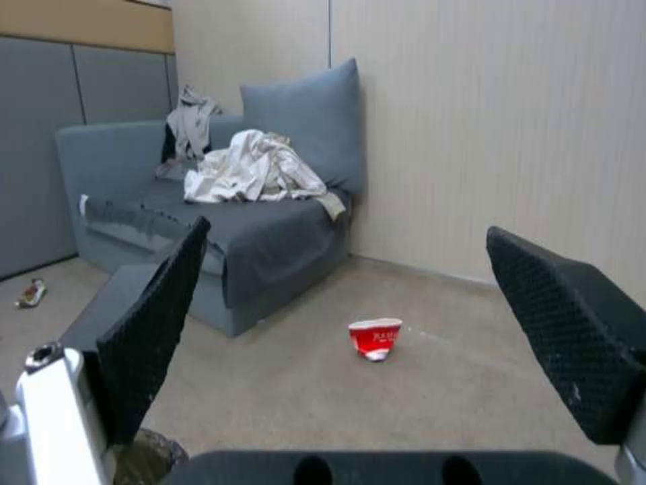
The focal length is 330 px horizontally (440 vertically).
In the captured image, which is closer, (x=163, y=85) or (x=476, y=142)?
(x=476, y=142)

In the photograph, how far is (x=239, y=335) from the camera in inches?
43.54

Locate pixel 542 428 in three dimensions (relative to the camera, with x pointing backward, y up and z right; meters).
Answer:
(-0.717, -0.304, 0.484)

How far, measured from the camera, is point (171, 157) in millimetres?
1986

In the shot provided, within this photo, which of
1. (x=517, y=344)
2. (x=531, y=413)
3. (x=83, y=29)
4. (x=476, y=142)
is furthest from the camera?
(x=83, y=29)

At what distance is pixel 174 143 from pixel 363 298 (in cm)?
141.3

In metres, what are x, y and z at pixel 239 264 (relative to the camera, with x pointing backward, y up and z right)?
(-1.002, -0.044, -0.256)

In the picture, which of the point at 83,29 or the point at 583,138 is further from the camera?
the point at 83,29

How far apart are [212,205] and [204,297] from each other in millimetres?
291

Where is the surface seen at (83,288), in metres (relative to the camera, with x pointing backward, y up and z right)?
(-1.506, -0.150, -1.112)

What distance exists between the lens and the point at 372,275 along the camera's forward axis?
1.443 m

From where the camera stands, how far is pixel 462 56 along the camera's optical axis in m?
1.202

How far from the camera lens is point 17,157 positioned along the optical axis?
1618 millimetres

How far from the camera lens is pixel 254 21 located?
5.662ft

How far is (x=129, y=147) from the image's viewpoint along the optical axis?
183.4 cm

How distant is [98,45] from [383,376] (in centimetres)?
201.4

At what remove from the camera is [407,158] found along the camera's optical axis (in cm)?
139.2

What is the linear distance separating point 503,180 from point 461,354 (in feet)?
1.833

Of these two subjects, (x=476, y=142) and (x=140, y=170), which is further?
(x=140, y=170)

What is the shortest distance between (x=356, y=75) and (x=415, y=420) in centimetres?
103.9

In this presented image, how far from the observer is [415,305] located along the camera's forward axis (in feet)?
3.962

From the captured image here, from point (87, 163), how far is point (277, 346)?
1389mm

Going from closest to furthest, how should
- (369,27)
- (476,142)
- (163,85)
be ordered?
(476,142) < (369,27) < (163,85)
